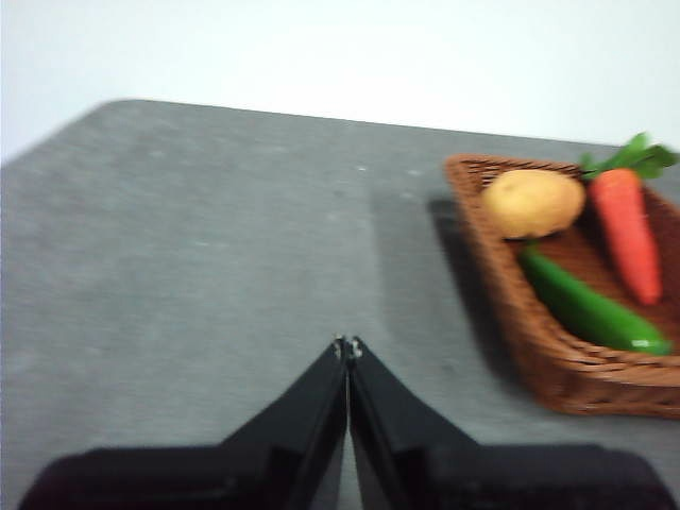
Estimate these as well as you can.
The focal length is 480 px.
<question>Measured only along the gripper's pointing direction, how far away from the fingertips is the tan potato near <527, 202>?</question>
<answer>27.7 centimeters.</answer>
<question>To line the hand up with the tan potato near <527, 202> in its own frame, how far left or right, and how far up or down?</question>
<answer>Right by 14.9 centimeters / down by 2.7 centimeters.</answer>
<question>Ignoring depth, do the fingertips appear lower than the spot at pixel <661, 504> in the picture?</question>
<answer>No.</answer>
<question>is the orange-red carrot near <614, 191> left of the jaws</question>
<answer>No.</answer>
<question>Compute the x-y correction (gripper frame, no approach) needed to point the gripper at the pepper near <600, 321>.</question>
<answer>Right by 15.7 centimeters / down by 7.2 centimeters.</answer>
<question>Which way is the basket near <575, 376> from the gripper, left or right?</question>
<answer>Right.</answer>
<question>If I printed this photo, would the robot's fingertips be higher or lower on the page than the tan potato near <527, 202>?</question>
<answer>Lower.</answer>
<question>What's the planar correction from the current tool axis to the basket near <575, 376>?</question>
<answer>Right by 11.3 centimeters / down by 6.9 centimeters.</answer>
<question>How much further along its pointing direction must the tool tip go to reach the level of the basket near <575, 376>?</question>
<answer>8.9 centimeters.</answer>
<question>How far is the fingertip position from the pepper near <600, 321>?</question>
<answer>23.0 centimeters.</answer>
